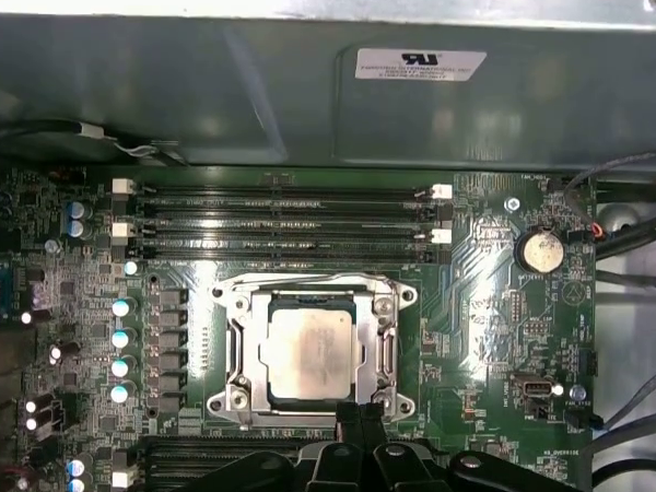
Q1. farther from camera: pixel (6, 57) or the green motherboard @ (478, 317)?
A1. the green motherboard @ (478, 317)

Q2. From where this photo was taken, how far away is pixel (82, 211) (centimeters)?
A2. about 20.6 centimeters

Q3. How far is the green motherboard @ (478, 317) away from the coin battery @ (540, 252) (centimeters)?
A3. about 4.4 centimeters

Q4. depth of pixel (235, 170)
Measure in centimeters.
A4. about 21.5 centimeters

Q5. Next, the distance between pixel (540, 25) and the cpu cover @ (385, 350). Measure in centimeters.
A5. about 16.3 centimeters

